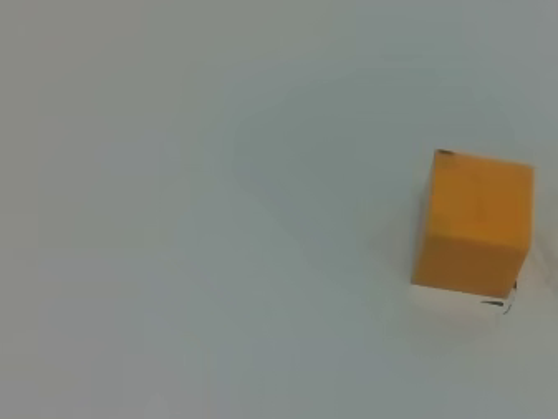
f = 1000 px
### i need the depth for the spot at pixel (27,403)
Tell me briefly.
Along the camera's viewing axis, the spot at pixel (27,403) is 37.8 cm out.

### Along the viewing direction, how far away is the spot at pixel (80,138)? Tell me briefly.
The spot at pixel (80,138) appears at a camera distance of 44.3 cm.

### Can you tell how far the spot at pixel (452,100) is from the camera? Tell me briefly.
The distance between the lens and the spot at pixel (452,100) is 45.5 cm.

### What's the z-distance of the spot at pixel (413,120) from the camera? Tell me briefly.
The estimated depth of the spot at pixel (413,120) from the camera is 44.9 cm.

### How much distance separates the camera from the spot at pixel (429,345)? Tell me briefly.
Measured from the camera, the spot at pixel (429,345) is 39.0 cm away.

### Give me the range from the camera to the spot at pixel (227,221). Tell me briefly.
The spot at pixel (227,221) appears at a camera distance of 42.0 cm.

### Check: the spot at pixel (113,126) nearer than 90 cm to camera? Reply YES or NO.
YES

